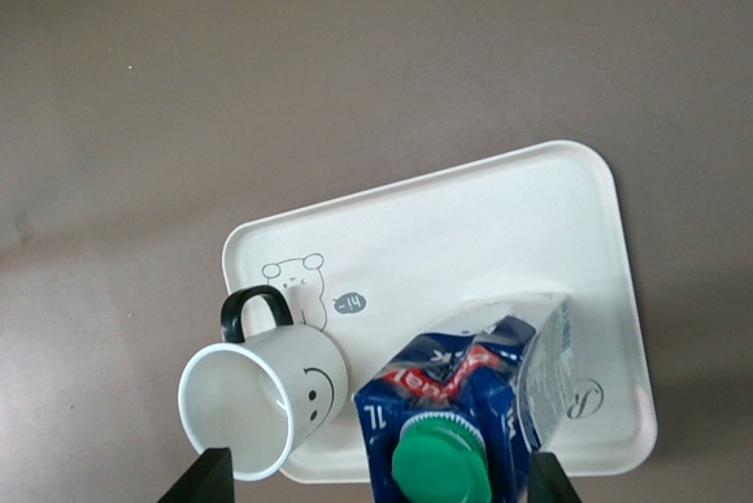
In the gripper's forward direction, the gap from the tips to the cup at (257, 393) measures 248 mm.
Measured left/right from the fingertips, the cup at (257, 393) sits 121 mm left.
